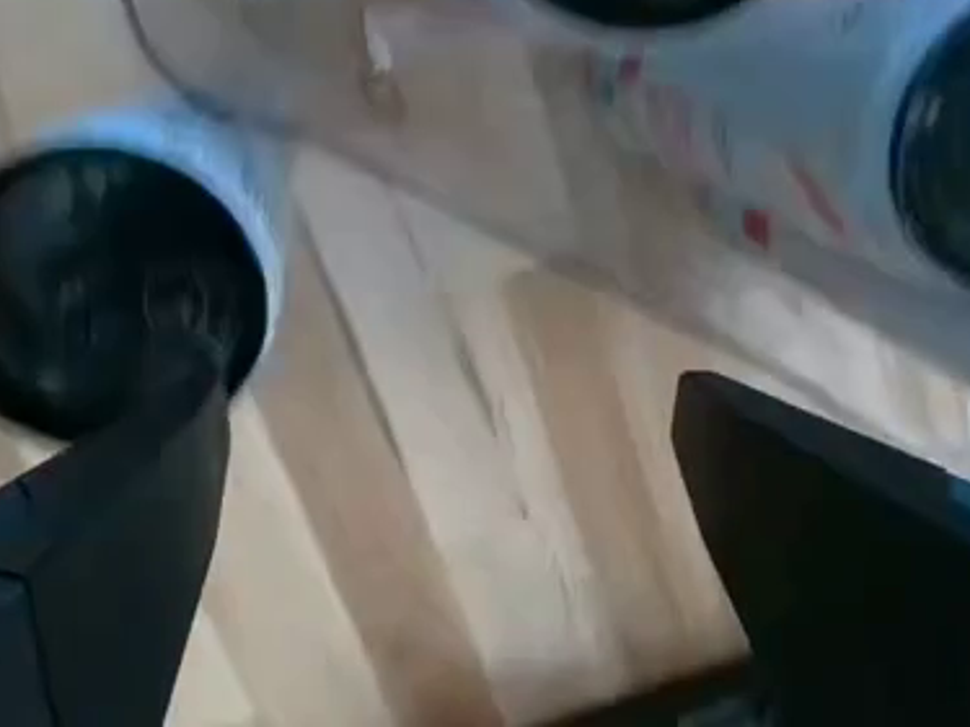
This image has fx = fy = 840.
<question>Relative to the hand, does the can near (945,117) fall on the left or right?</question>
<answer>Right</answer>
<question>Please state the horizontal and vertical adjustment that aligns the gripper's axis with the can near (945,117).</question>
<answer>Right: 0.080 metres and up: 0.030 metres</answer>
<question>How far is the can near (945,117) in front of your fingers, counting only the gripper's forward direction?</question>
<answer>Around 0.039 metres</answer>
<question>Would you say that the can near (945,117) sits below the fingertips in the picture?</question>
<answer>No</answer>
